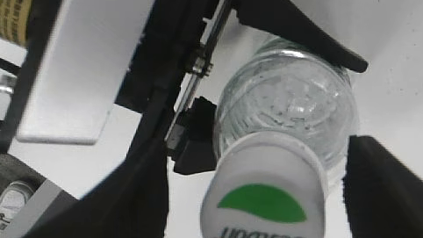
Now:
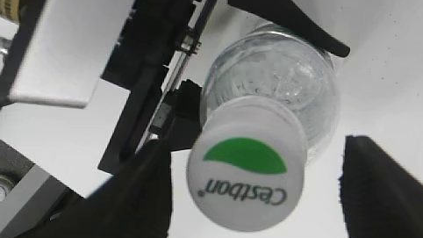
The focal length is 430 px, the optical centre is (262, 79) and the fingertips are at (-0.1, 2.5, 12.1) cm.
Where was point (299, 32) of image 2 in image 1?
[313, 47]
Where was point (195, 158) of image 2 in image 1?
[209, 205]
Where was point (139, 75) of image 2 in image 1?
[151, 99]
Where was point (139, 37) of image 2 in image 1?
[150, 61]
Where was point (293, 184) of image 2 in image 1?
[313, 232]
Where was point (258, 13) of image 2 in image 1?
[270, 30]
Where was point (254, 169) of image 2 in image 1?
[271, 217]
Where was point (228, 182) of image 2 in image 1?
[244, 230]
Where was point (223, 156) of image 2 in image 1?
[238, 204]
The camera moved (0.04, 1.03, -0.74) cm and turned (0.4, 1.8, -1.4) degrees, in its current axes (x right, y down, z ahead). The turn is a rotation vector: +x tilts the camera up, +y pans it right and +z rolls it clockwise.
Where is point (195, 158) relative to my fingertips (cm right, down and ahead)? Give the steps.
In image 1: (209, 205)
Lens distortion: small
With the camera's turn undone = (209, 205) rotated by (-0.4, -1.8, 1.4) degrees = (192, 207)
Parallax in y = 207 - 158 = 49 px
Pixels from centre = 207 - 79 = 128 px
Depth = (focal length · move down - pixels from centre · move ahead) / parallax = (430 · 1.03 - 128 · (-0.74)) / 49 = (442.9 - (-94.72)) / 49 = 537.62 / 49 = 11.0 cm
Right of the camera = (x - centre x) · depth / focal length = (195 - 262) · 11.0 / 430 = -1.7 cm
Down from the camera = (y - centre y) · depth / focal length = (158 - 79) · 11.0 / 430 = 2.0 cm
From the fingertips = (right, down, depth) - fingertips = (-1.7, 2.0, 11.0) - (-0.1, 2.5, 12.1) = (-1.6, -0.5, -1.1) cm
Would the fingertips close on that exact spot? yes
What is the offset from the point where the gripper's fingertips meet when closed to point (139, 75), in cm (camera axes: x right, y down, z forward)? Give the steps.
In image 1: (151, 99)
Lens distortion: small
With the camera's turn undone = (151, 99) rotated by (-0.4, -1.8, 1.4) degrees = (136, 99)
Parallax in y = 99 - 75 = 24 px
Pixels from centre = 99 - 79 = 20 px
Depth = (focal length · move down - pixels from centre · move ahead) / parallax = (430 · 1.03 - 20 · (-0.74)) / 24 = (442.9 - (-14.8)) / 24 = 457.7 / 24 = 19.1 cm
Right of the camera = (x - centre x) · depth / focal length = (139 - 262) · 19.1 / 430 = -5.5 cm
Down from the camera = (y - centre y) · depth / focal length = (75 - 79) · 19.1 / 430 = -0.2 cm
From the fingertips = (right, down, depth) - fingertips = (-5.5, -0.2, 19.1) - (-0.1, 2.5, 12.1) = (-5.4, -2.7, 7.0) cm
Would the fingertips close on that exact spot? no
